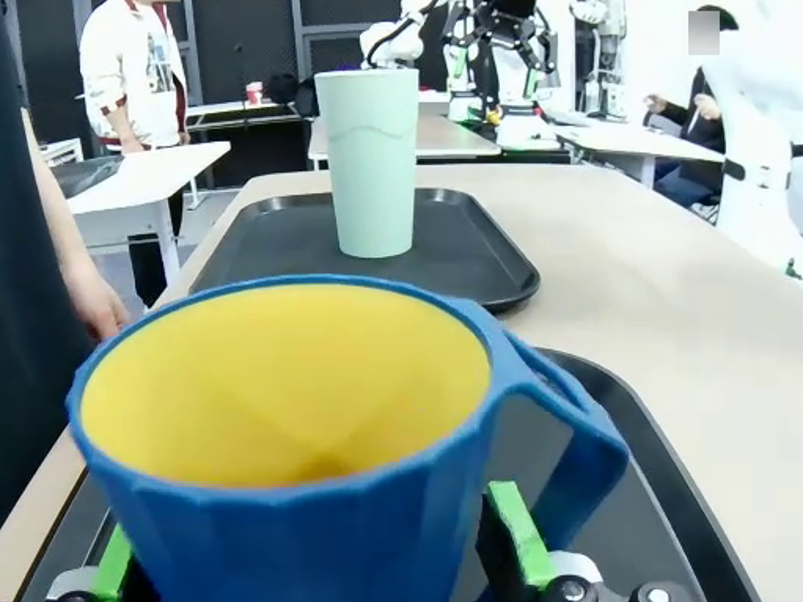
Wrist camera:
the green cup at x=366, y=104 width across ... 0.07 m
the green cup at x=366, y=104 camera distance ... 0.42 m
